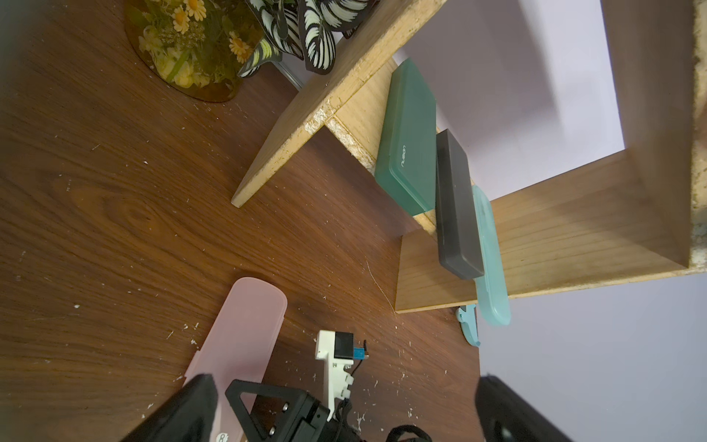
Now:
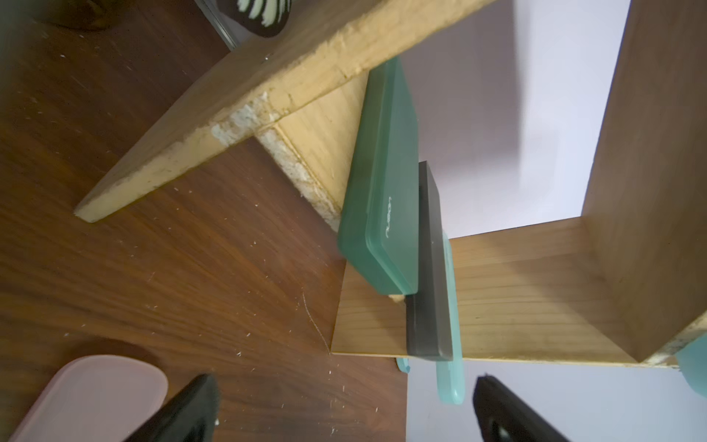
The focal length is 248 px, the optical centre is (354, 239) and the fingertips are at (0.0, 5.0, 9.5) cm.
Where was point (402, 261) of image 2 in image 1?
[415, 185]
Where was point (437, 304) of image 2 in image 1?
[459, 224]
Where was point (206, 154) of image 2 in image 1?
[302, 142]
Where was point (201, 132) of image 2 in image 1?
[299, 129]
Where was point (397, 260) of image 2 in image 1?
[413, 183]
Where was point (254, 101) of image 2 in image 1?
[324, 105]
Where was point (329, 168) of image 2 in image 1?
[365, 136]
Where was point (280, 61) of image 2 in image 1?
[333, 83]
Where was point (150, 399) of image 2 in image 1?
[278, 307]
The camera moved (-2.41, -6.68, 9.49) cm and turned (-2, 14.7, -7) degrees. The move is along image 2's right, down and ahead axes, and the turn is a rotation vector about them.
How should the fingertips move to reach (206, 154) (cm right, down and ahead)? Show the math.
In image 1: (302, 142)
Lens distortion: small, but non-square pixels can throw off triangulation
Estimated depth: about 12.5 cm
Right of the camera: about -7.4 cm
Down from the camera: about -4.0 cm
From the fingertips = (right, down, depth) - fingertips = (-7.4, -4.0, 12.5) - (0.0, 5.0, 9.5) = (-7.4, -9.0, 3.0) cm
Between the fingers? no
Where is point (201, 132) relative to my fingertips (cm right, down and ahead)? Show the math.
In image 1: (299, 129)
Lens distortion: small
Without the rotation = (299, 129) rotated by (2, -14.7, 7) degrees = (242, 97)
Shift in x = 242 - 201 = 41 px
Pixels from centre = 242 - 354 = -112 px
Depth = (focal length * move right - pixels from centre * move ahead) / shift = (248 * (-2.41) - (-112) * 9.49) / 41 = (-597.68 - (-1062.88)) / 41 = 465.2 / 41 = 11.3 cm
Right of the camera: about -7.0 cm
Down from the camera: about -4.6 cm
From the fingertips = (right, down, depth) - fingertips = (-7.0, -4.6, 11.3) - (0.0, 5.0, 9.5) = (-7.0, -9.6, 1.8) cm
Between the fingers? no
